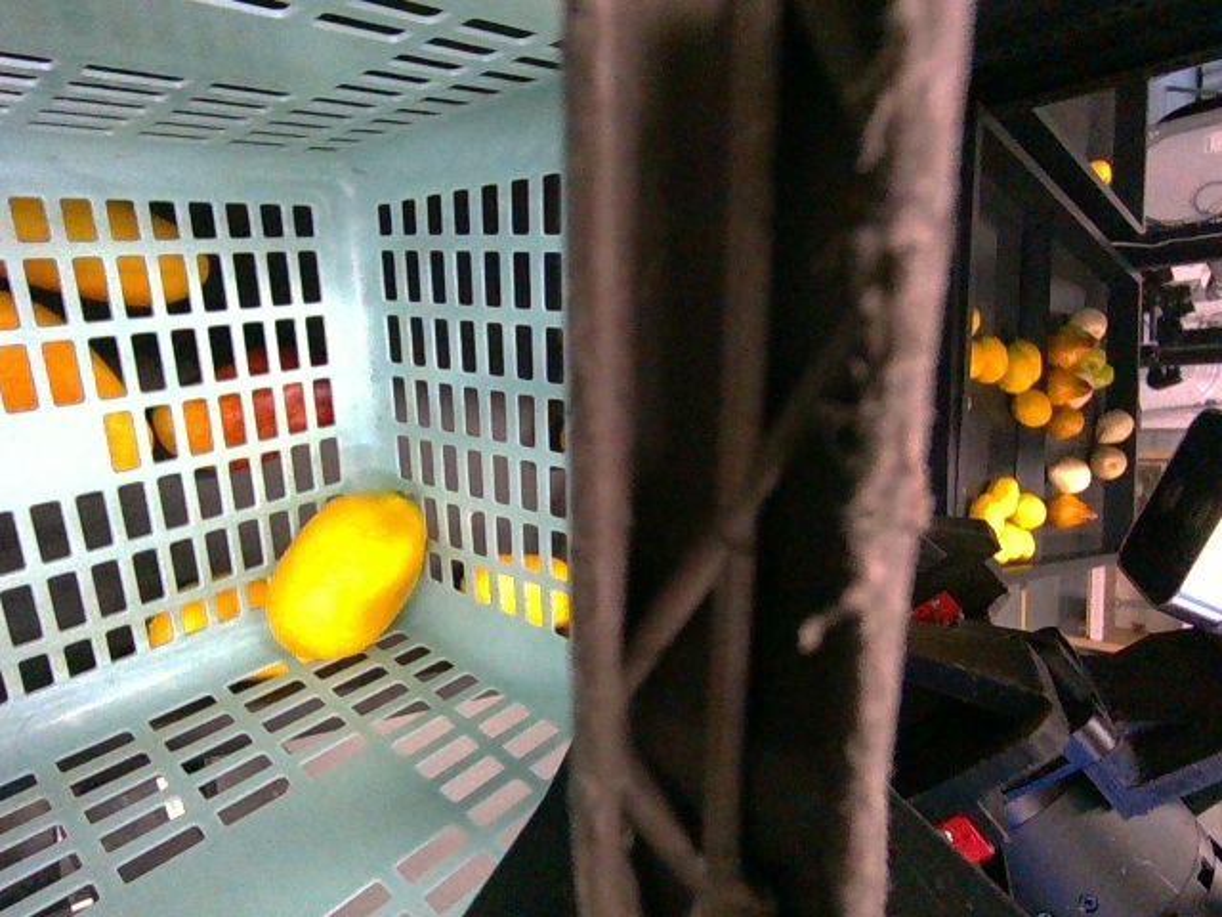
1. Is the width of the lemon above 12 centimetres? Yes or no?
no
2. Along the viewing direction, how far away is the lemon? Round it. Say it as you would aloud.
thirty-two centimetres
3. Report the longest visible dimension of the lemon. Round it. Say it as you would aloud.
eight centimetres
